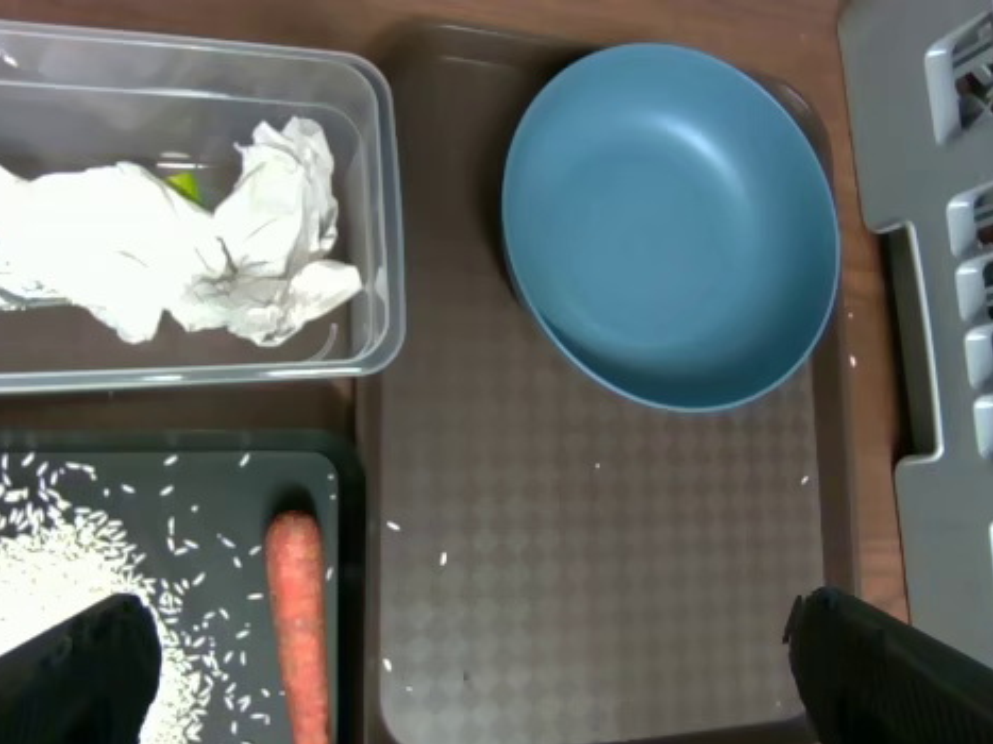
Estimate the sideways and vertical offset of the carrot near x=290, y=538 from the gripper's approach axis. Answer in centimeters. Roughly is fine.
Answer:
8 cm to the left and 13 cm down
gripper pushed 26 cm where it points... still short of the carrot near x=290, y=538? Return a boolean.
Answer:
false
